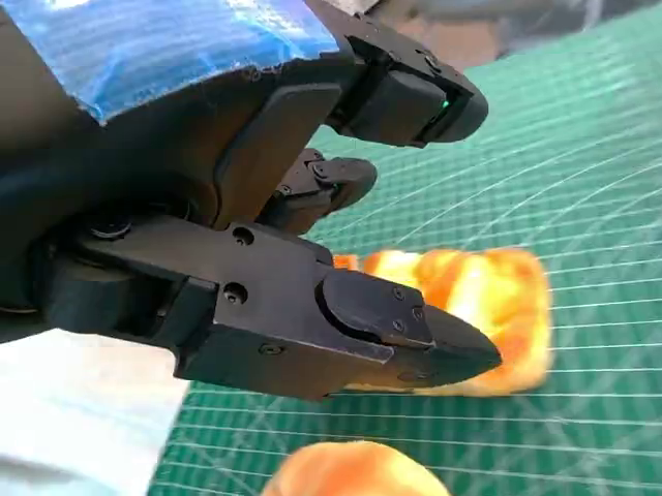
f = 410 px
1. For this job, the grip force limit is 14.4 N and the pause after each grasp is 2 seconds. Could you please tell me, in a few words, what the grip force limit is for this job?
14.4 N
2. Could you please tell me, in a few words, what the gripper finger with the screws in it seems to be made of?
Metal, it seems
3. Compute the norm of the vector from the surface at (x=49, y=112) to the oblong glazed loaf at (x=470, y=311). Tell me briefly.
Just about 5.8 inches.
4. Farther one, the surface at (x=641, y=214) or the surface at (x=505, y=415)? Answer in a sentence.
The surface at (x=641, y=214), it's more distant.
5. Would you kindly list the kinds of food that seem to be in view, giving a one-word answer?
Bread
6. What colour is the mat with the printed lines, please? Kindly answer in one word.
Green
